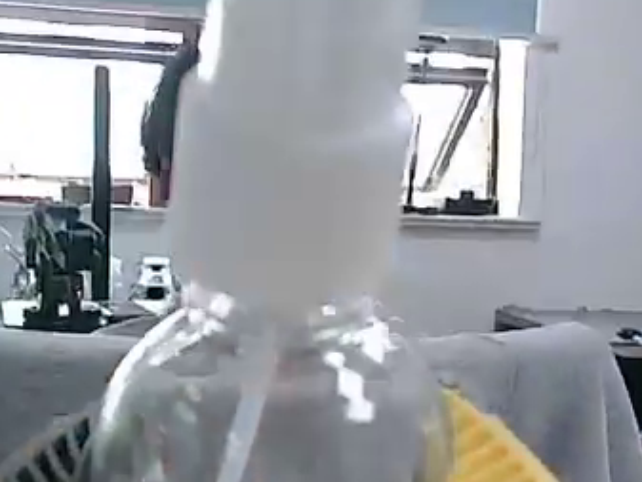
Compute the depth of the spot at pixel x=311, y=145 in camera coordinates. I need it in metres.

Approximately 0.082 metres

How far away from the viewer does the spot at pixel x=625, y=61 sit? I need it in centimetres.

Approximately 257.3 centimetres

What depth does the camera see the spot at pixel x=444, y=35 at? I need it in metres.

Approximately 2.476 metres

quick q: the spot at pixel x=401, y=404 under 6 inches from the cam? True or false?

True

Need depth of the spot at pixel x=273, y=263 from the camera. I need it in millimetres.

Approximately 85 millimetres

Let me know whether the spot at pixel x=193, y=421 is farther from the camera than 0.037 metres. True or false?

True

